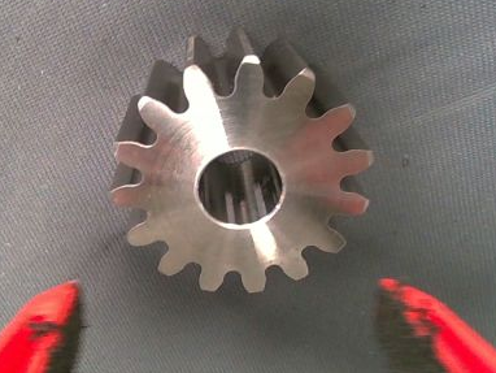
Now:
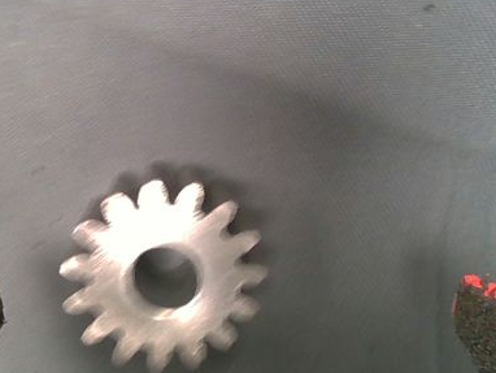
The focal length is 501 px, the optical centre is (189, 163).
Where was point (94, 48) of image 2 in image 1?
out of view
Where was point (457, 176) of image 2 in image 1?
out of view
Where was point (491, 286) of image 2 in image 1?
on the gripper
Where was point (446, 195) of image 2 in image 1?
out of view
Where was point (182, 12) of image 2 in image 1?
out of view
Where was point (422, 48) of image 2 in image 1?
out of view
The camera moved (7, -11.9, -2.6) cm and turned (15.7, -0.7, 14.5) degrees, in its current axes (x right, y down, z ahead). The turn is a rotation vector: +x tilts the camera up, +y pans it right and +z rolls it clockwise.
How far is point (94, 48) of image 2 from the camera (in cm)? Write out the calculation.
Same point in image 1: out of view, so can't triangulate
Depth ~ 12.0 cm
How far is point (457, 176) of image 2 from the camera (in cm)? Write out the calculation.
Same point in image 1: out of view, so can't triangulate
Depth ~ 12.8 cm
